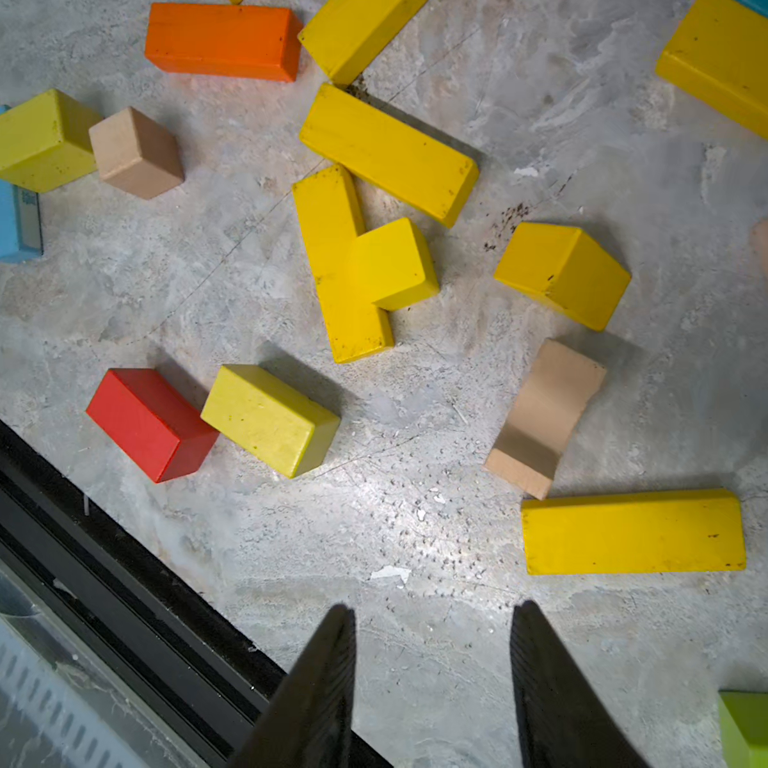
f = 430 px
1. In Hebrew reading order, which of the flat yellow bar or the pale yellow brick at (269,419) would be read last?
the pale yellow brick
2. Pulling a string tight with the pale yellow brick at (269,419) as the anchor and the flat yellow bar as the far end, which way does it stretch in the image, left or right?
right
